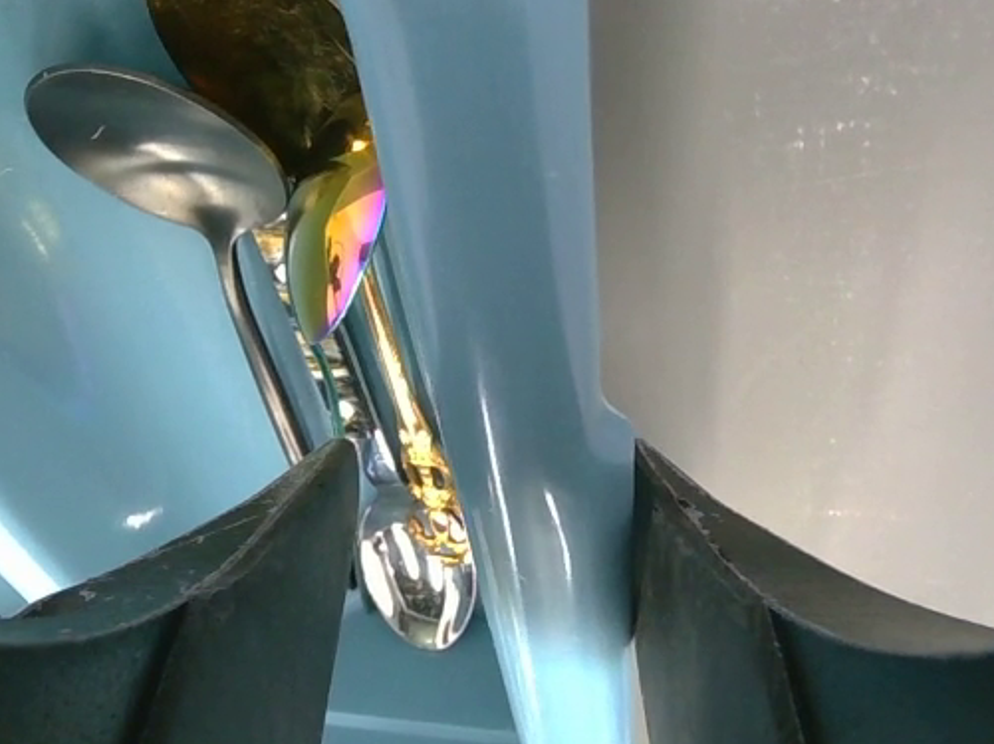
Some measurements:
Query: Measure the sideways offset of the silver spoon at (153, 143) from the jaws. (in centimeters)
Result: For the fingers to line up with the silver spoon at (153, 143), the hand should shift 6.3 cm left.
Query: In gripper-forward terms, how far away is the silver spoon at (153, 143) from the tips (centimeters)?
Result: The fingertips would draw level with the silver spoon at (153, 143) after a forward move of 4.4 cm.
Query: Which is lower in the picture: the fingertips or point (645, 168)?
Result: The fingertips are lower in the picture.
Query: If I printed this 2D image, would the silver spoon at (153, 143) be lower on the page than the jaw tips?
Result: No.
